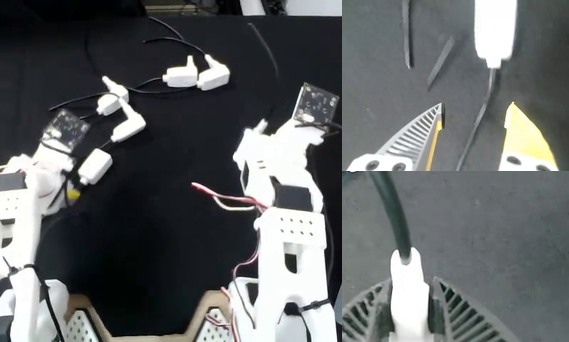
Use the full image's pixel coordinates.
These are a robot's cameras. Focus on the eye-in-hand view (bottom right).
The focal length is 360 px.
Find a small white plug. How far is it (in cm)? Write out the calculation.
Position in the image: (408, 312)
Opposite edges: (390, 305), (428, 305)
Span in the image = 428 - 390 = 38 px
Physical span ≈ 1.3 cm
Depth = focal length * physical span / span in the image = 360 * 1.3 / 38 = 12.3 cm
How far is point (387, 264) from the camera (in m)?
0.244
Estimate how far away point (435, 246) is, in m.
0.240
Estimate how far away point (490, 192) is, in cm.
24.4
